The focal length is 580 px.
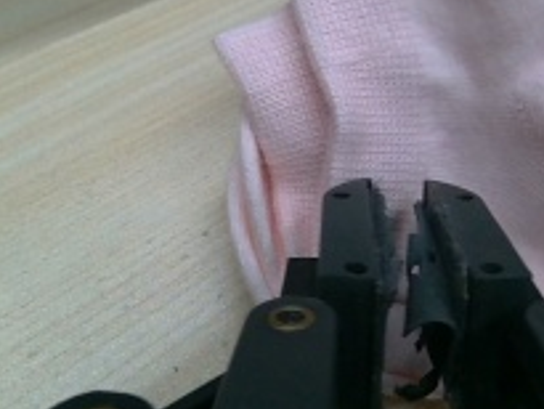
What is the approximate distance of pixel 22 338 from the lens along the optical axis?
0.11 metres

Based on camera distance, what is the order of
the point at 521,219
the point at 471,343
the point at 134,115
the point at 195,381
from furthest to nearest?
the point at 134,115 → the point at 195,381 → the point at 521,219 → the point at 471,343

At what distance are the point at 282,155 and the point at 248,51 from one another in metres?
0.02

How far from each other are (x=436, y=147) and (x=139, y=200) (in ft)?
0.22

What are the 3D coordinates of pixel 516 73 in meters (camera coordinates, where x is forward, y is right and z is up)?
(0.092, 0.041, 0.022)

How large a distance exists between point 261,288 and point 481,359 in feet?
0.18

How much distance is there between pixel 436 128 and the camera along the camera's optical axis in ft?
0.28

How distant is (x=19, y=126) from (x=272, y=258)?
71 millimetres

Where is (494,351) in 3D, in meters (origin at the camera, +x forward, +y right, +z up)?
(0.061, 0.025, -0.016)

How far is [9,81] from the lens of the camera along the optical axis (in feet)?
0.48

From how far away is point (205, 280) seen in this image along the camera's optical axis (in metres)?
0.12

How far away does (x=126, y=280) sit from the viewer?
0.12 m

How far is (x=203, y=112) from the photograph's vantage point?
14.3 centimetres

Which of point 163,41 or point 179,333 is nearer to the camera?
point 179,333

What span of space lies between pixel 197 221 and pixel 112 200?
0.02 metres

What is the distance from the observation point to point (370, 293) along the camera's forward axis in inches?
2.45

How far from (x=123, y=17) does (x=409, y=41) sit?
0.10 m

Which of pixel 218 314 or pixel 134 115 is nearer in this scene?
pixel 218 314

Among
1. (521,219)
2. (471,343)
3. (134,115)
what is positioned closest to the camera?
(471,343)

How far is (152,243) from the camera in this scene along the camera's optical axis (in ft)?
0.40

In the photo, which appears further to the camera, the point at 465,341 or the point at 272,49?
the point at 272,49

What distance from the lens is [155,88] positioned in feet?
0.48

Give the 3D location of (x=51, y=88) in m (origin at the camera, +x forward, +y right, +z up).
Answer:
(0.145, -0.052, 0.028)
